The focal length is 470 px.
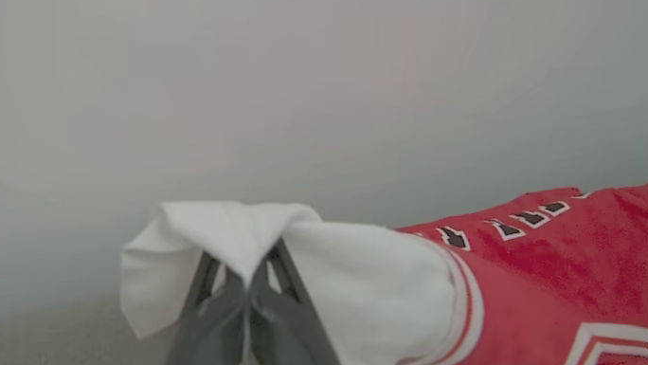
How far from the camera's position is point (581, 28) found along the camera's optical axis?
41.3cm

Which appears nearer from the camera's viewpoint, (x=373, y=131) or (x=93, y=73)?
(x=93, y=73)

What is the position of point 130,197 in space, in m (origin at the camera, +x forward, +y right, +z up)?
(0.342, -0.149, -0.012)

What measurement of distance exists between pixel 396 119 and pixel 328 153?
0.205ft

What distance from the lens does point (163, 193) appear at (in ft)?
1.153

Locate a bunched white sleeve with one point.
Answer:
[363, 282]

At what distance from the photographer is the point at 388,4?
325mm

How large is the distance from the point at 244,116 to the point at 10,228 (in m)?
0.196

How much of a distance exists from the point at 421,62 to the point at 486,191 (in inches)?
7.82

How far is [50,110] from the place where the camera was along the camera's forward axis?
274mm

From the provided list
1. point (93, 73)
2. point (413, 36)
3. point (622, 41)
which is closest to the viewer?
point (93, 73)

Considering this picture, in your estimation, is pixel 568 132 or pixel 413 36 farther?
pixel 568 132

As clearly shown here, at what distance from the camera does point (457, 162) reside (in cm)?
46.3

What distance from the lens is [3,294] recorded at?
1.162ft

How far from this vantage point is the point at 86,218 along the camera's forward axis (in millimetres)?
339

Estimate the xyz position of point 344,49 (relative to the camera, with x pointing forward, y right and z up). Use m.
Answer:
(0.333, 0.014, 0.095)

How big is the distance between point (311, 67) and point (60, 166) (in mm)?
191

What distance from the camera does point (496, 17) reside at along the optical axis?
37.0cm

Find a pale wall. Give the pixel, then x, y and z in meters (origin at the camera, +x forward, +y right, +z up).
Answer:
(212, 24), at (0.282, -0.070, 0.100)
